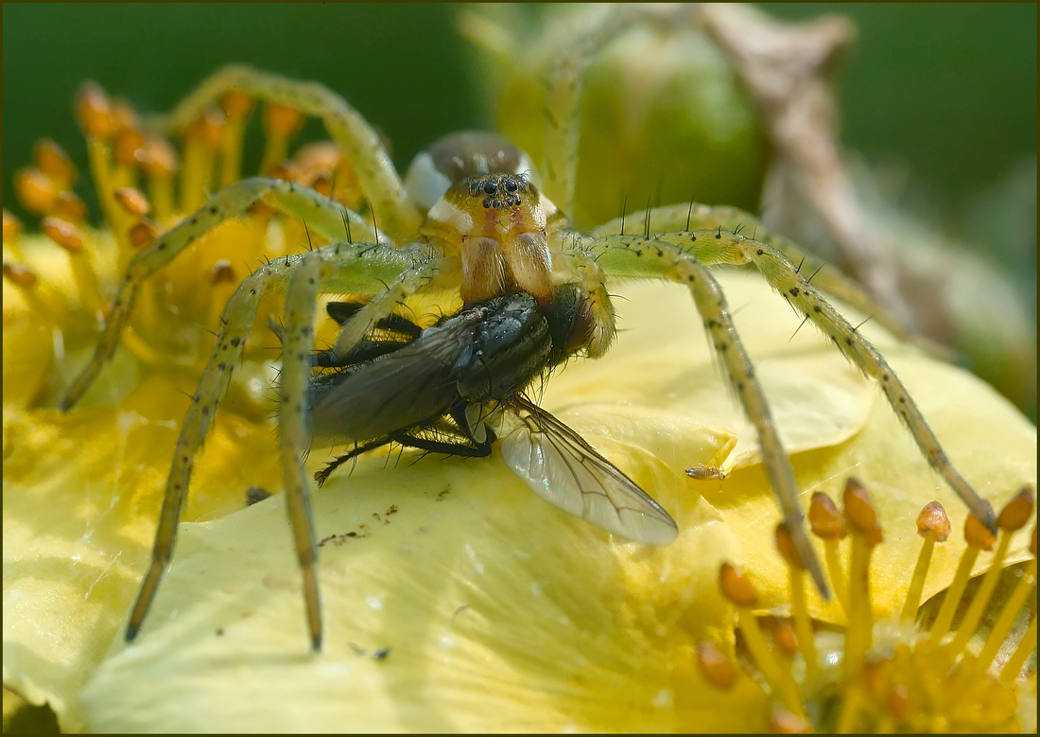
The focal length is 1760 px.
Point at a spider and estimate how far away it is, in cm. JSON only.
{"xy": [474, 263], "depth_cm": 5.1}
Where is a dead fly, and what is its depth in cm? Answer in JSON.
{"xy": [476, 404], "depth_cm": 4.7}
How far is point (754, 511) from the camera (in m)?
0.05
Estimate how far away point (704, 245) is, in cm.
5.3
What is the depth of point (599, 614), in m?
0.04
